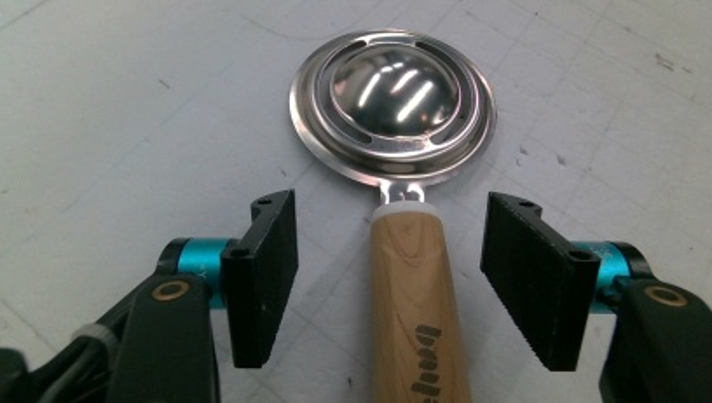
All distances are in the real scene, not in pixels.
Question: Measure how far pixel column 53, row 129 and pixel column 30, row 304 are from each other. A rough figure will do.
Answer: I get 2 inches.

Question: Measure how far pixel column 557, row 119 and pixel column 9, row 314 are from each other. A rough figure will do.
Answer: I get 7 inches.

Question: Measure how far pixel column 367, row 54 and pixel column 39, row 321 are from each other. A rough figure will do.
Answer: I get 5 inches.

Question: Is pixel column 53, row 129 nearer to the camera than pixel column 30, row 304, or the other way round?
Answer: Pixel column 30, row 304 is in front.

